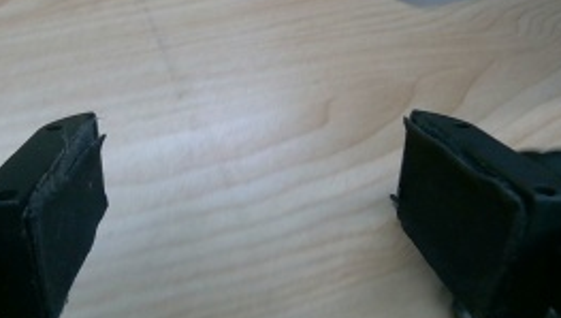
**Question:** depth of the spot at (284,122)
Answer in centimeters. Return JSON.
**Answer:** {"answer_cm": 21.7}

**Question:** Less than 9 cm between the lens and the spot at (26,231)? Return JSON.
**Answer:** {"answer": true}

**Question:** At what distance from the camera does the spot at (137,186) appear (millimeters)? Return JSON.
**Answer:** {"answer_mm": 181}

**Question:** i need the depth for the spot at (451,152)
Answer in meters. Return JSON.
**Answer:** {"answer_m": 0.093}

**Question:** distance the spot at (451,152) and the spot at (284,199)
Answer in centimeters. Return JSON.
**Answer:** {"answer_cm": 11.1}

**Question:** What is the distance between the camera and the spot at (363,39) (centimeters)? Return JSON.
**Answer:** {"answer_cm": 25.8}

